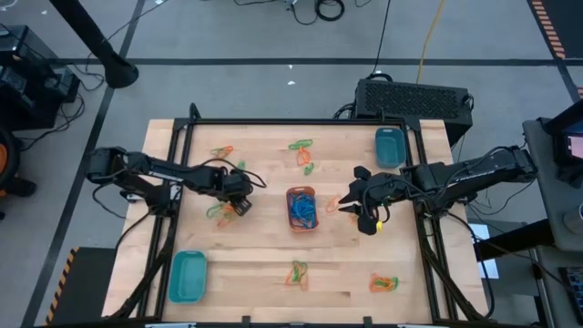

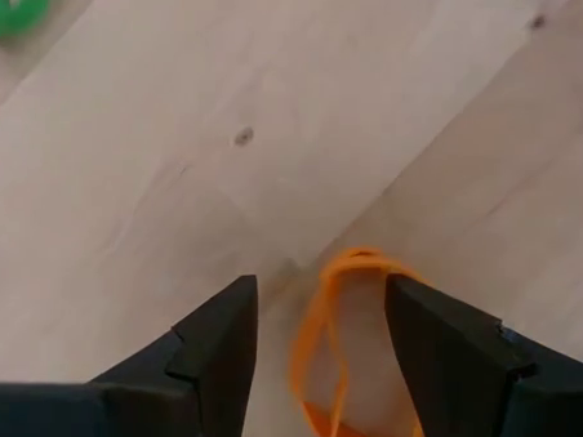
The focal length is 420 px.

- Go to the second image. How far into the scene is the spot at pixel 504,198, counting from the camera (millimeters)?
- 115 mm.
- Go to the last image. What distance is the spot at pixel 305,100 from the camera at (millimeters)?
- 113 mm.
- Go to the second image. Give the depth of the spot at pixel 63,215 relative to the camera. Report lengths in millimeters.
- 114 mm.
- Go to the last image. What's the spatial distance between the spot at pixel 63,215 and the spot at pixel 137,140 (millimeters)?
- 29 mm.
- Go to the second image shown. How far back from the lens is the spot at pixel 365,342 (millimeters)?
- 116 mm.
